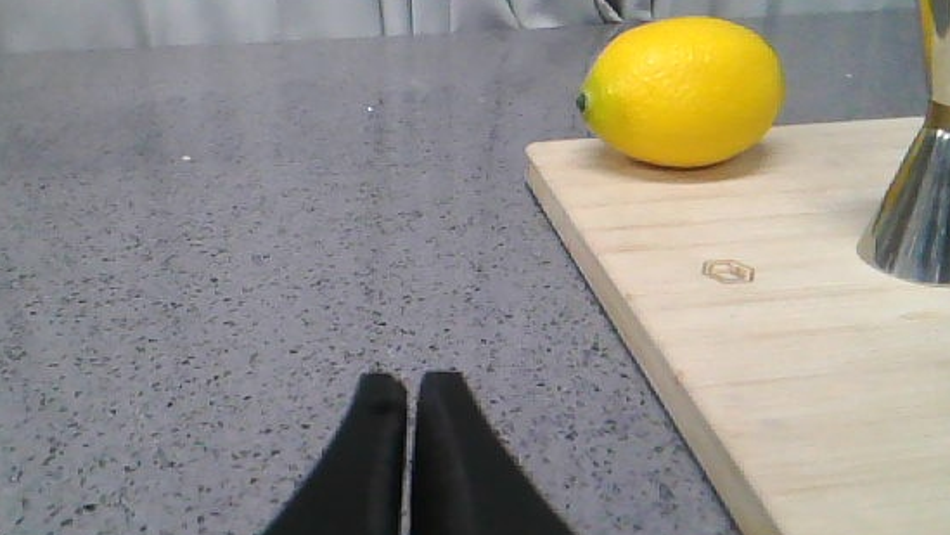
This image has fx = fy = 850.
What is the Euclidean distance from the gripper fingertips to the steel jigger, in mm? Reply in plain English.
235 mm in a straight line.
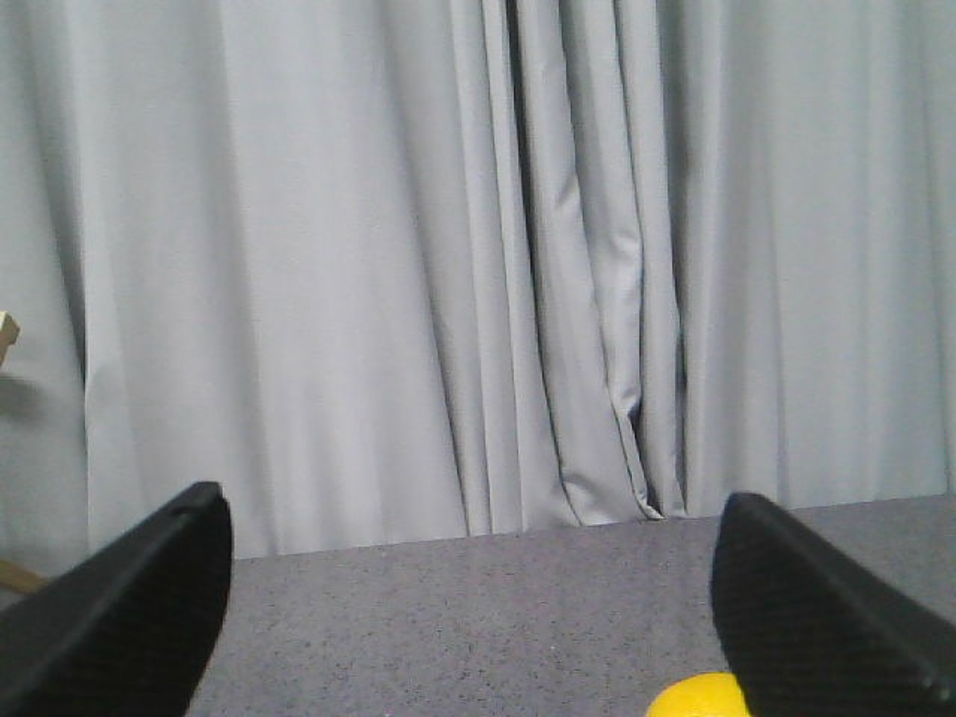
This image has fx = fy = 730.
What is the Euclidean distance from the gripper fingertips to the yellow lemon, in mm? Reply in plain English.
357 mm in a straight line.
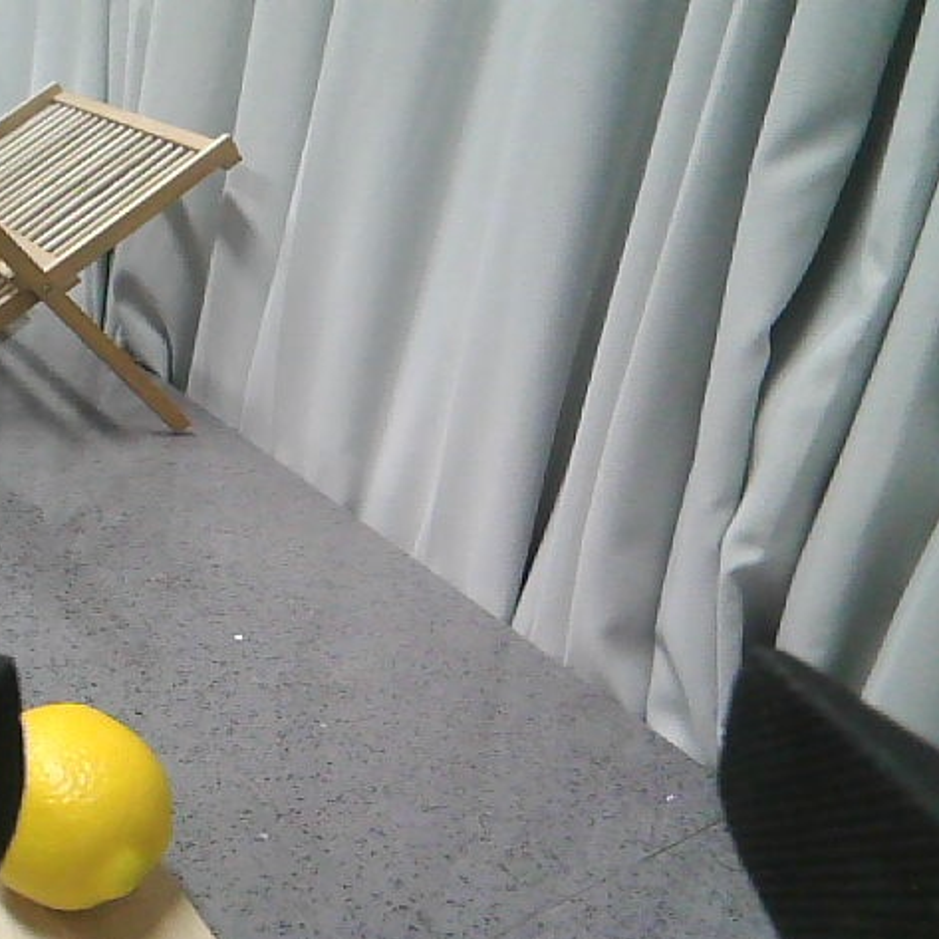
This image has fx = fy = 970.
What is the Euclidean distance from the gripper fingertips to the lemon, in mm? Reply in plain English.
257 mm in a straight line.
